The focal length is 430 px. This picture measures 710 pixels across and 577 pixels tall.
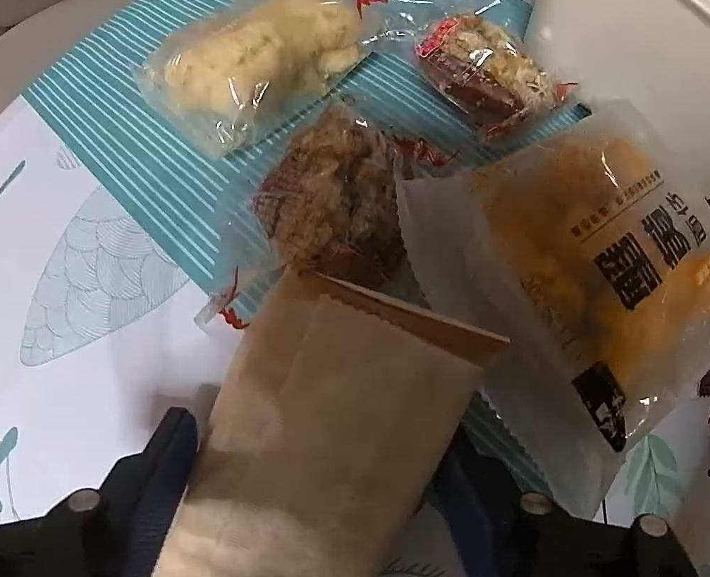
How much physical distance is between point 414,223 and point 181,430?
0.077 meters

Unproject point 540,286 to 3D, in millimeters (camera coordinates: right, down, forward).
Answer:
(44, -1, 97)

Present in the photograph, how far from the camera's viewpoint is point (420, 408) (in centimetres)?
9.1

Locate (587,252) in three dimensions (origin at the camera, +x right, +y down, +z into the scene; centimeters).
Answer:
(5.8, -0.9, 9.7)

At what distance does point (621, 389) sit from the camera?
8.9cm

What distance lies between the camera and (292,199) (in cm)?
11.4

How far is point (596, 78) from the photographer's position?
144mm

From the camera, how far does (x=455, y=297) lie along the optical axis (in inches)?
4.02

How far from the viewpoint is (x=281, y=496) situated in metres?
0.090

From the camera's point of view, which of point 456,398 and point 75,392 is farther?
point 75,392

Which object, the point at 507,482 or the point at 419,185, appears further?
the point at 419,185

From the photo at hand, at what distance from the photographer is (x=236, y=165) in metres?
0.147

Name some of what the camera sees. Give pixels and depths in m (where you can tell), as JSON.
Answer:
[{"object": "brown packet", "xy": [314, 506], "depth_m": 0.090}, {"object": "small red-edged pack", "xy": [489, 68], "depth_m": 0.132}, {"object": "striped teal mat", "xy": [138, 139], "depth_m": 0.149}, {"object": "clear-wrapped floss-topped bun", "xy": [343, 202]}]

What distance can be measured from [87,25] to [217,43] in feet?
1.655

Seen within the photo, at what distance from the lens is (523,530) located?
0.228 feet

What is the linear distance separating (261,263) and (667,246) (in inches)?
4.45

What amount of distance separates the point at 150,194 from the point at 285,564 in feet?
0.421
